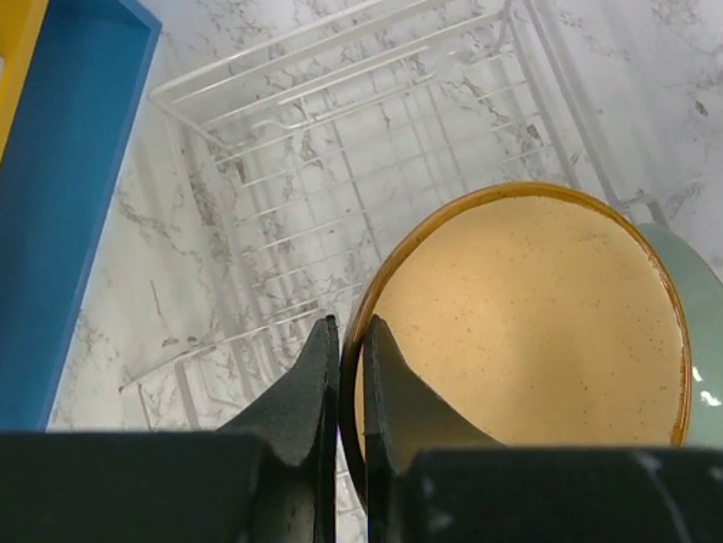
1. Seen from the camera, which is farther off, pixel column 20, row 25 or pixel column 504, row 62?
Pixel column 504, row 62.
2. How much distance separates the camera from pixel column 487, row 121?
0.462 meters.
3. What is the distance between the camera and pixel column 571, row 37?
0.453 meters.
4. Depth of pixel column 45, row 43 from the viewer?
0.523 meters.
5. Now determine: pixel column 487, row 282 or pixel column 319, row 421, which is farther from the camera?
Pixel column 487, row 282.
